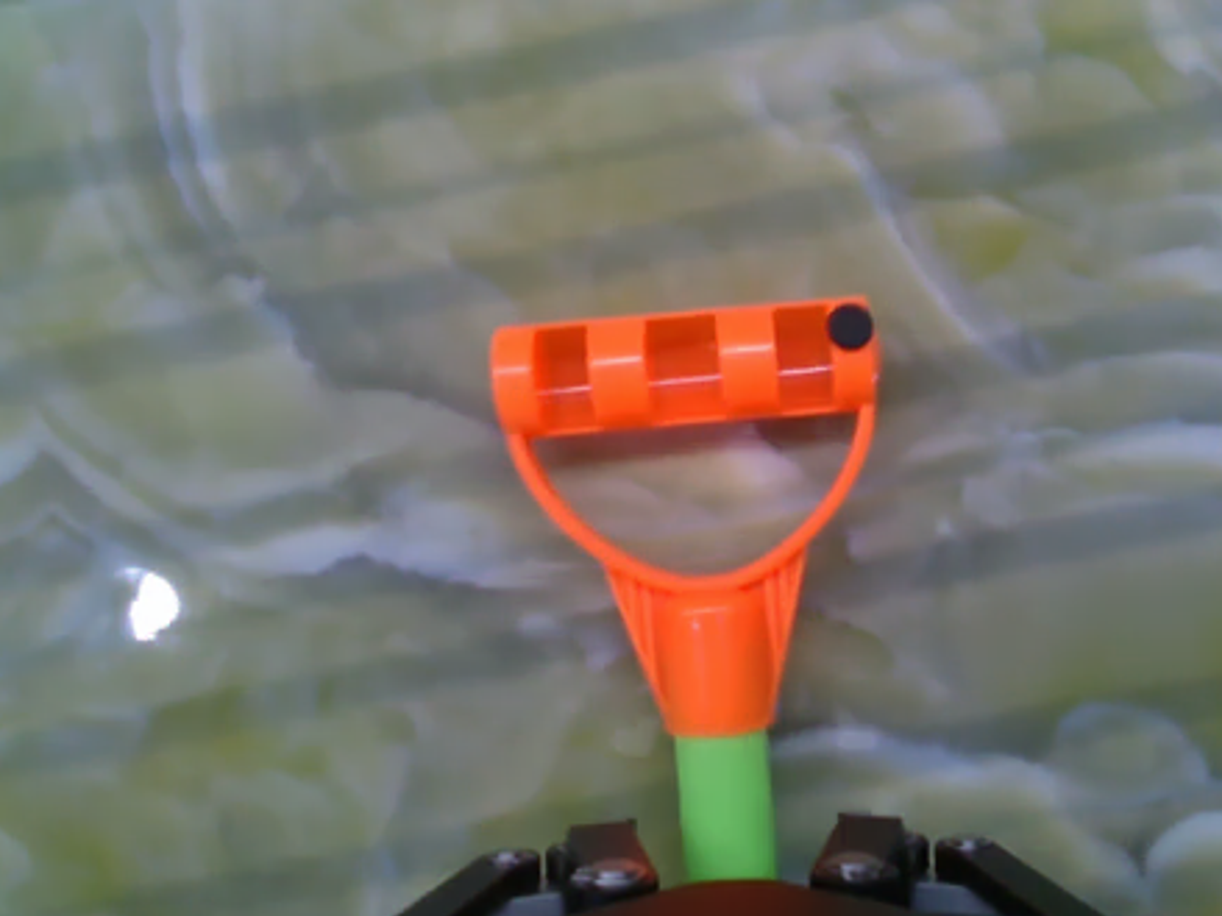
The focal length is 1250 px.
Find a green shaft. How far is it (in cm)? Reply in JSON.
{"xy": [722, 764], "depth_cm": 24.9}
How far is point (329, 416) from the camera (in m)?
0.268
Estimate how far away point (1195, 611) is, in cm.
26.9
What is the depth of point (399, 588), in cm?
27.2
